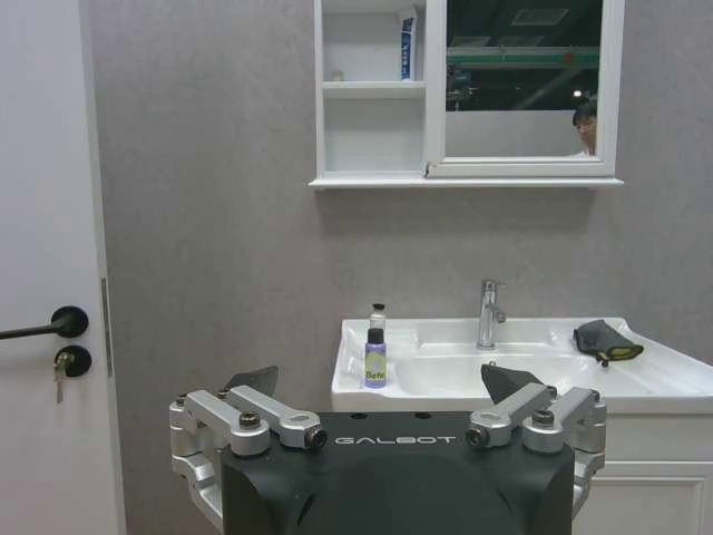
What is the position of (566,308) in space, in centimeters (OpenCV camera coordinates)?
(29.2, 5.0, 60.4)

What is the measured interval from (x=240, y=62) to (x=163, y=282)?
0.309 m

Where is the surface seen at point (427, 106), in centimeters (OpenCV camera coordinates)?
(8.7, -20.3, 53.4)

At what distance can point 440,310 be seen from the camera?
0.607 m

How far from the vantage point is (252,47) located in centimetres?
56.0

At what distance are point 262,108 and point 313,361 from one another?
347 mm

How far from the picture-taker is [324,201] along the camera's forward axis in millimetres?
587

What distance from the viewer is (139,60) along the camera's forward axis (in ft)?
1.854

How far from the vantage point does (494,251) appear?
0.596 metres

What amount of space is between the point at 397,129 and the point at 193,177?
0.278 meters

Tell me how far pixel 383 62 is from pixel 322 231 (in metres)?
0.232

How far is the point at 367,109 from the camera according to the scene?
57.4cm

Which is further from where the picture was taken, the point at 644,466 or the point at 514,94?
the point at 514,94

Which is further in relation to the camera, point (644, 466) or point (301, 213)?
point (301, 213)

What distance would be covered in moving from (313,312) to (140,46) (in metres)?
0.413

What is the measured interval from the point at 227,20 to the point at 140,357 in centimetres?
46.5

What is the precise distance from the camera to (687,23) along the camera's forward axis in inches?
21.61

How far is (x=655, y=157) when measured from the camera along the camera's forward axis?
575 mm

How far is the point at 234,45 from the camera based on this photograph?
559mm

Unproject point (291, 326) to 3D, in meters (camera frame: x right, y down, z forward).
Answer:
(-0.089, 0.075, 0.607)
